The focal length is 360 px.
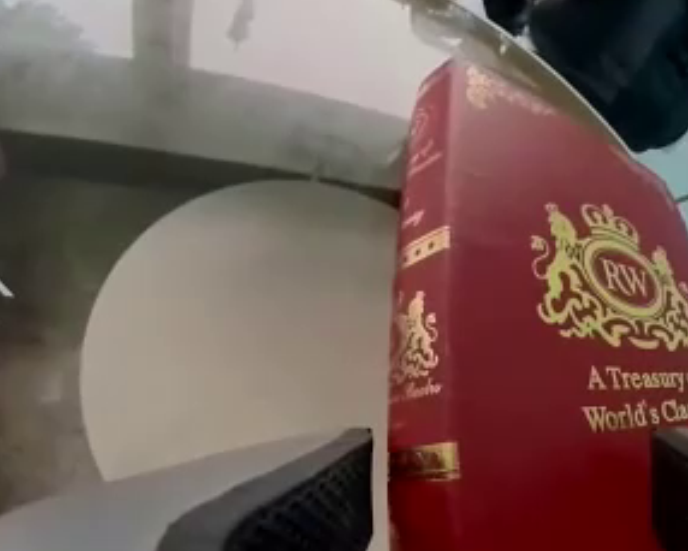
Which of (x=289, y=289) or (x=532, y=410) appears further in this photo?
(x=289, y=289)

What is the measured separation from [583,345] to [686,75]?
0.518m

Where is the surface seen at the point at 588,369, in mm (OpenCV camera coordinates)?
(60, 26, 77)

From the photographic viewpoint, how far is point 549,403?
0.072 m

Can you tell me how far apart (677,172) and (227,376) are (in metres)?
0.733

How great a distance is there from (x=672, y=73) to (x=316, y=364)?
1.877 feet

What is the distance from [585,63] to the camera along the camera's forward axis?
34.8 centimetres

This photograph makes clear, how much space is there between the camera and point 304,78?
17.96 inches

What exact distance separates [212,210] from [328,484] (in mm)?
413

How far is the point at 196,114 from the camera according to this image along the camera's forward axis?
1.721 feet

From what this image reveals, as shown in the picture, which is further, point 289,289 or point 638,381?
point 289,289

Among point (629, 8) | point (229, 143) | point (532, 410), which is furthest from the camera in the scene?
point (229, 143)

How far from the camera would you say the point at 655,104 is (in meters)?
0.322

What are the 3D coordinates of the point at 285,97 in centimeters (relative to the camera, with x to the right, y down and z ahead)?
(-9.2, -23.4, 49.2)

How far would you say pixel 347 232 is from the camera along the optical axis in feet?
1.552

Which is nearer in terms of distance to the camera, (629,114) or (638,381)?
(638,381)

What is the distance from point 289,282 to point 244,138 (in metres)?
0.263

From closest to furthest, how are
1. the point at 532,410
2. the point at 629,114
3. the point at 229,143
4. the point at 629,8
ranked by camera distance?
1. the point at 532,410
2. the point at 629,8
3. the point at 629,114
4. the point at 229,143

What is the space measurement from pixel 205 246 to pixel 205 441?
0.192 m

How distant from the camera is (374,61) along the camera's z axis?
1.324 ft

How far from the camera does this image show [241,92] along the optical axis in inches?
19.36

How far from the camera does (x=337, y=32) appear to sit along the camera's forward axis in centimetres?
37.6

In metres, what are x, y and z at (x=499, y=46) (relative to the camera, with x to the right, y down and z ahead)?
(0.142, -0.245, 0.318)
